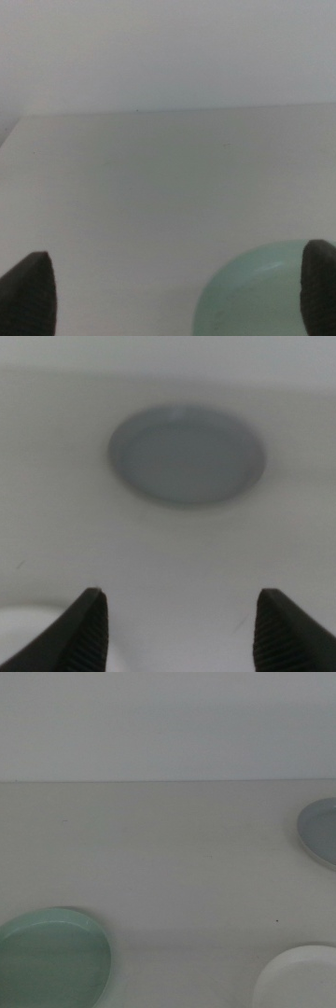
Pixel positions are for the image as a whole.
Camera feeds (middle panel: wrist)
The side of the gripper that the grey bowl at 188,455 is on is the right.
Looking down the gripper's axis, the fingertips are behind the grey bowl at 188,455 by 389 millimeters.
